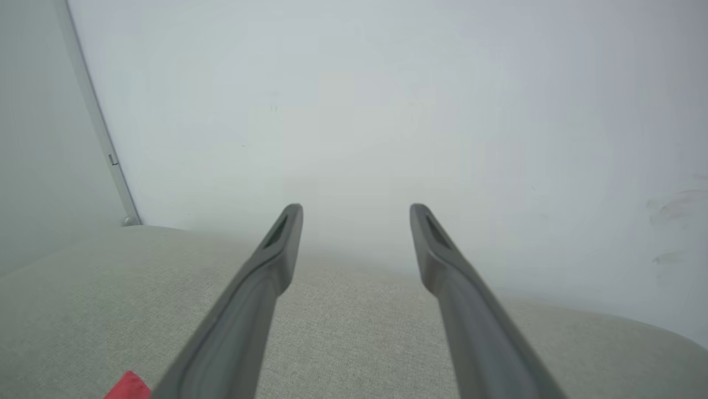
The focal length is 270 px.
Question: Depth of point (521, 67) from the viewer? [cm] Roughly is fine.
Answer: 42 centimetres

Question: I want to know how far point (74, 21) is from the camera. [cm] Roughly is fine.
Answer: 77 centimetres

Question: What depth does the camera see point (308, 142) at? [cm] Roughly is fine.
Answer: 61 centimetres

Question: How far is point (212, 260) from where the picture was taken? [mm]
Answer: 492 millimetres

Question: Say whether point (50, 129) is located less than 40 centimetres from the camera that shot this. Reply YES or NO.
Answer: NO

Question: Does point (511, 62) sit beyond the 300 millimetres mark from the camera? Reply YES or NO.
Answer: YES

